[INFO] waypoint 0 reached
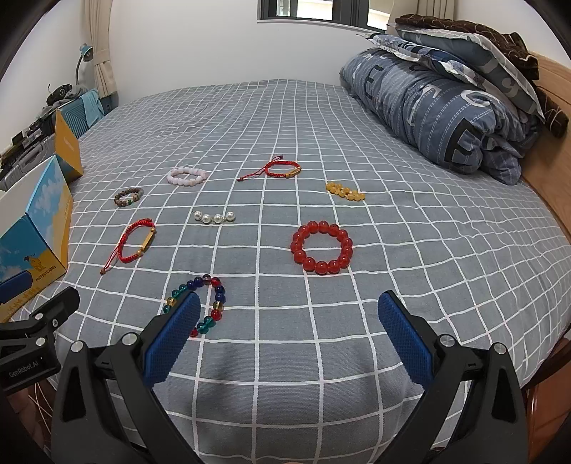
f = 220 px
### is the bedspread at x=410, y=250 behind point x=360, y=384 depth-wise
yes

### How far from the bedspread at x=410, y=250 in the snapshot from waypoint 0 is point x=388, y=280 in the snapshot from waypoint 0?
about 6.1 cm

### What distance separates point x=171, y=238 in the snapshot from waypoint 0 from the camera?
about 24.7 cm

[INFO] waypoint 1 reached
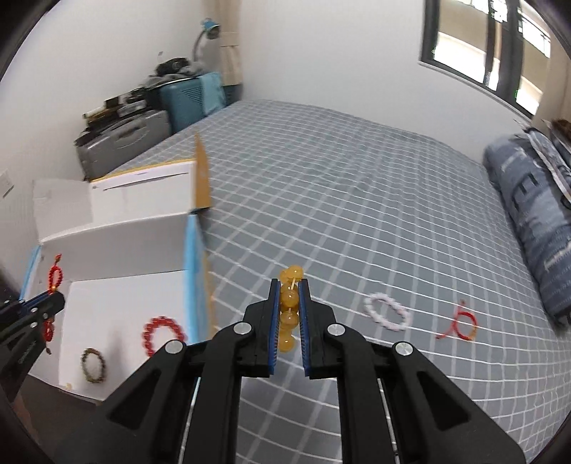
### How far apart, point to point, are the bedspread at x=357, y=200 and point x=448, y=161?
about 60.8 cm

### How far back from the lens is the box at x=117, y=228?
about 24.5 cm

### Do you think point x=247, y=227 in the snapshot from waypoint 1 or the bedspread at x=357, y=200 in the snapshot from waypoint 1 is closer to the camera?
point x=247, y=227 in the snapshot from waypoint 1

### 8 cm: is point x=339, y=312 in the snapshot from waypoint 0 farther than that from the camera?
yes

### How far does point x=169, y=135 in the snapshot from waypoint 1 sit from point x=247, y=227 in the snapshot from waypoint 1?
about 81.1 cm

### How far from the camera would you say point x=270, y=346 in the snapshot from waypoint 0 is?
about 16.5 cm

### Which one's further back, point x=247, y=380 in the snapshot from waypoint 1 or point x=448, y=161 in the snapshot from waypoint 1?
point x=448, y=161 in the snapshot from waypoint 1

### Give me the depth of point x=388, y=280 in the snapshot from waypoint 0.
about 22.0 cm

